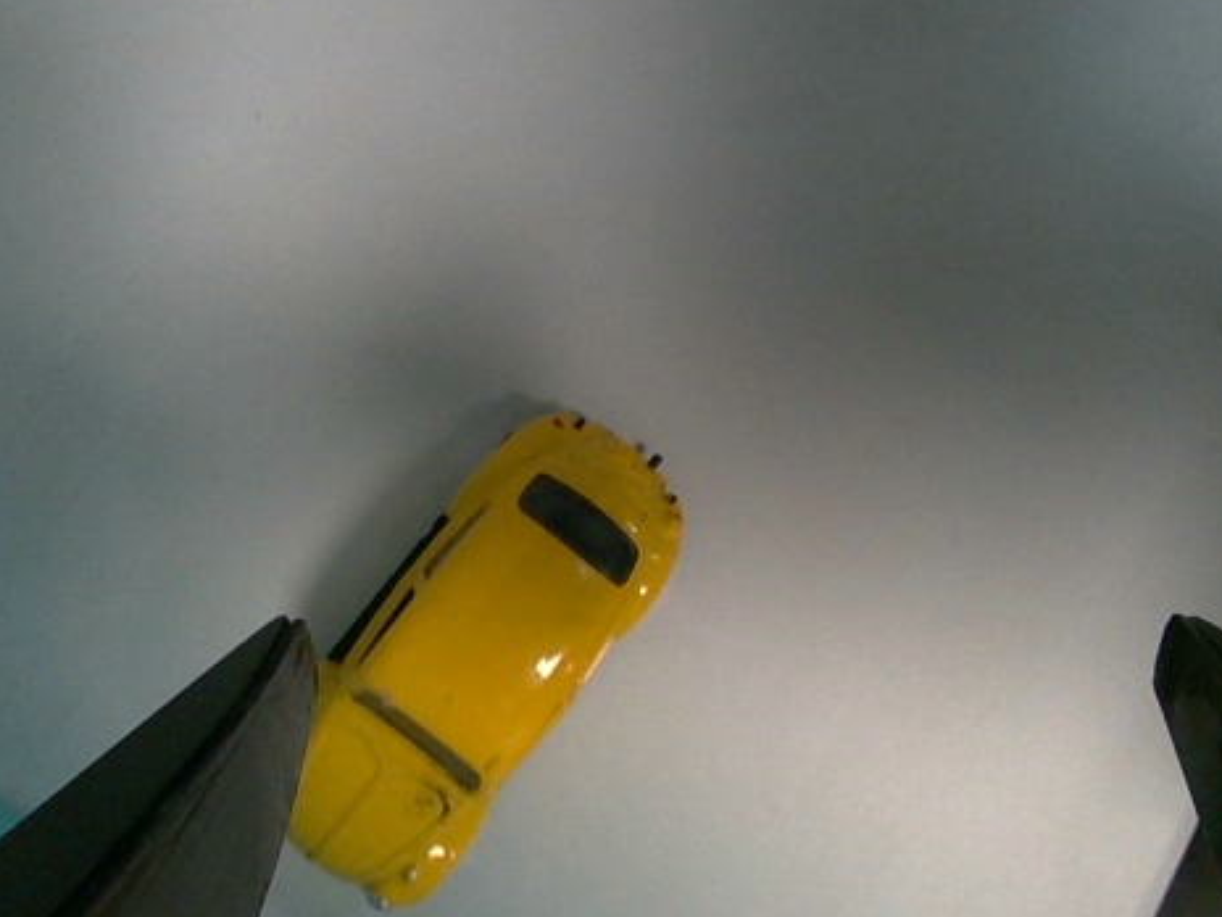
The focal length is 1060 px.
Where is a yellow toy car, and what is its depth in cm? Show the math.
Pixel: (483, 657)
Edges: (317, 860), (630, 443)
Span in the image = √((630 - 317)² + (860 - 443)²) = 521 px
True span ≈ 9.8 cm
Depth = focal length · true span / span in the image = 1060 · 9.8 / 521 = 19.9 cm
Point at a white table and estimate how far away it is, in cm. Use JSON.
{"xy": [838, 154], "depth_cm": 23.5}
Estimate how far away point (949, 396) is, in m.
0.23
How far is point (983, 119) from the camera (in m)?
0.24
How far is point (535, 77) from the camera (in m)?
0.23
